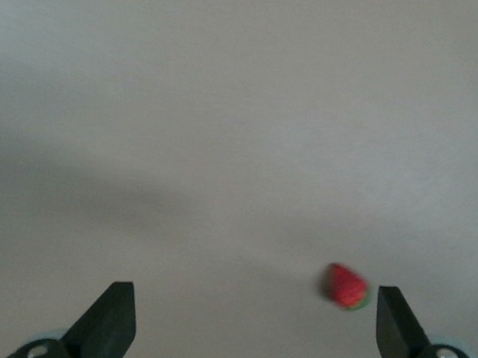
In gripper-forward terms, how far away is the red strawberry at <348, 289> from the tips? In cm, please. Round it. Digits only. 16
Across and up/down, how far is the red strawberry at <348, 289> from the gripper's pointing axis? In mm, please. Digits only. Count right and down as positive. (63, 61)
